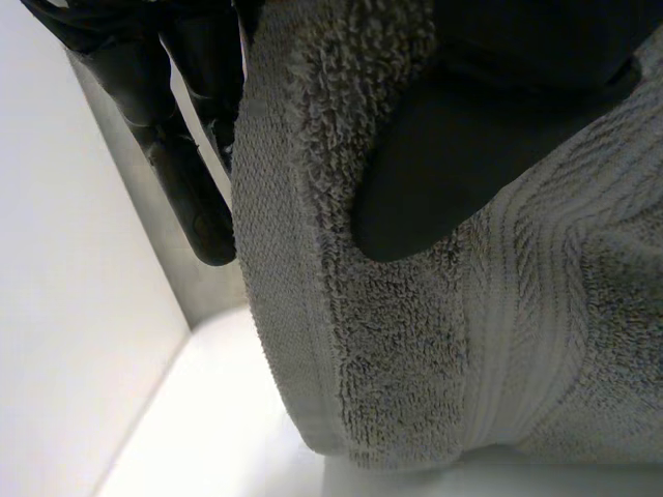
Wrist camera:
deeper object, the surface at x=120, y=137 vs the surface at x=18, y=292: surface at x=120, y=137
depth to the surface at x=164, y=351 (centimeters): 55.0
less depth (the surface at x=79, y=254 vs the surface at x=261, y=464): surface at x=261, y=464
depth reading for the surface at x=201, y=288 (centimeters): 67.4
